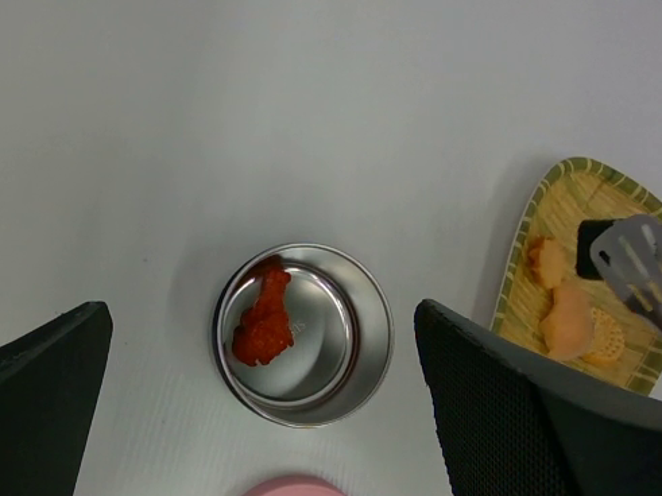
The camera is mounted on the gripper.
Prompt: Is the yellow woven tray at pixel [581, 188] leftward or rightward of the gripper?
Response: The yellow woven tray at pixel [581, 188]? right.

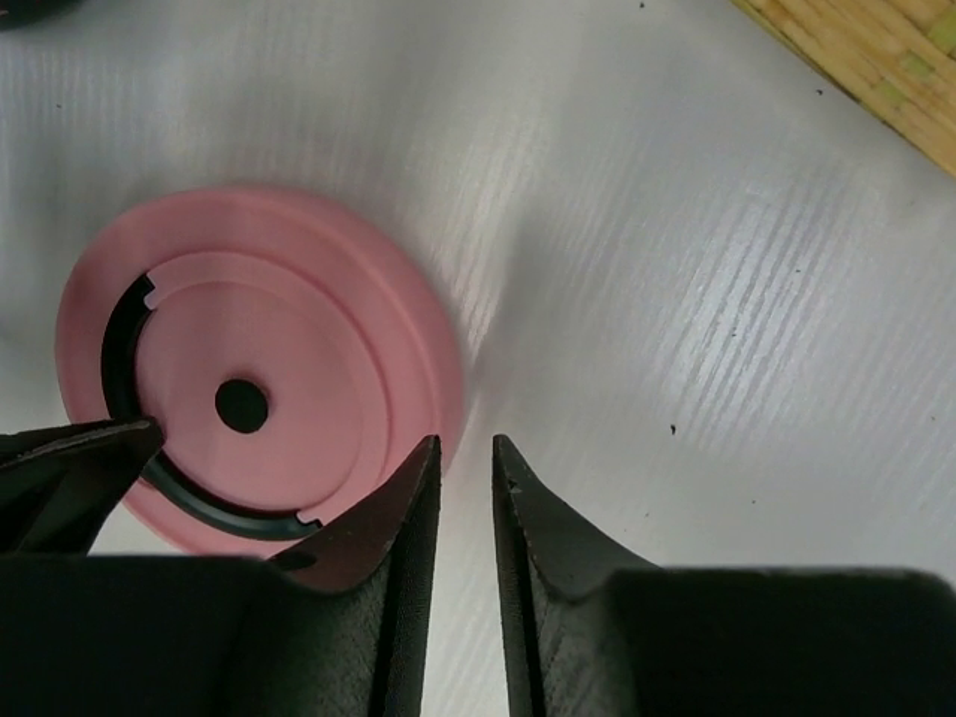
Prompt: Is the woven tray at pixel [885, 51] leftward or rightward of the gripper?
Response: The woven tray at pixel [885, 51]? right.

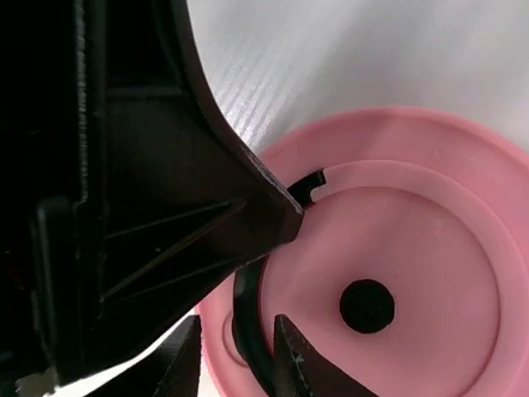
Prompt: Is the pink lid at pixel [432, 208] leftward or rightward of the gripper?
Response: The pink lid at pixel [432, 208]? right.

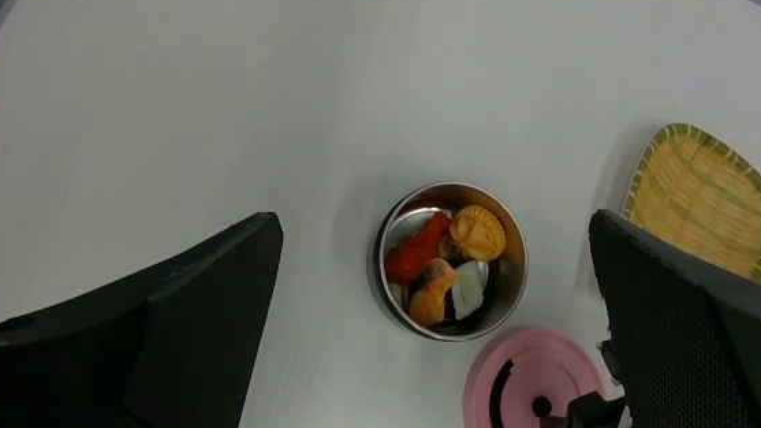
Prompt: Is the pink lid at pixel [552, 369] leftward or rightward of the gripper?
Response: The pink lid at pixel [552, 369]? right.

